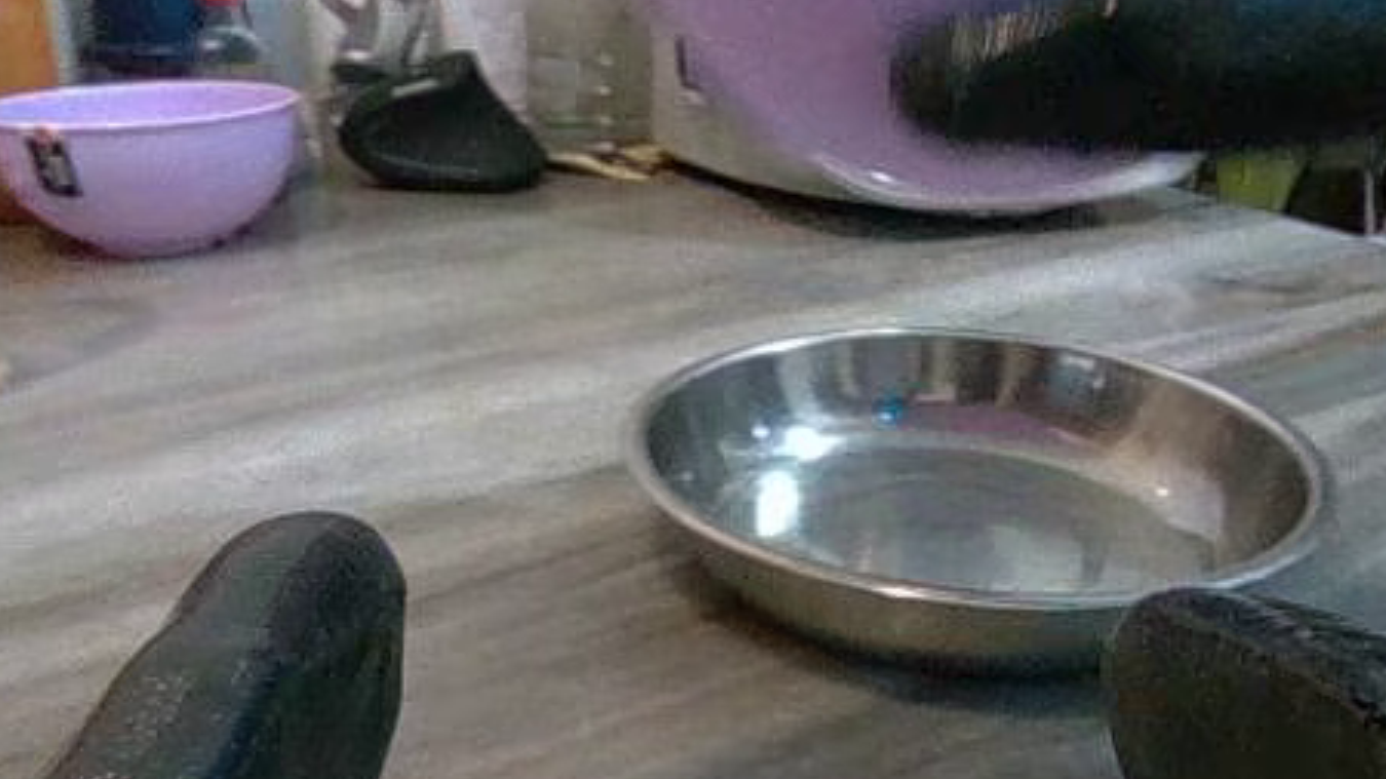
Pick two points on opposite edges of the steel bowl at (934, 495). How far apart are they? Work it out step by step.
Actual span ≈ 14.2 cm
Endpoints: (630, 457), (1309, 542)
Apparent span = √((1309 - 630)² + (542 - 457)²) = 684 px
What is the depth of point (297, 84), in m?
0.694
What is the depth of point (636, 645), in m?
0.265
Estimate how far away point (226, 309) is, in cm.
48.5
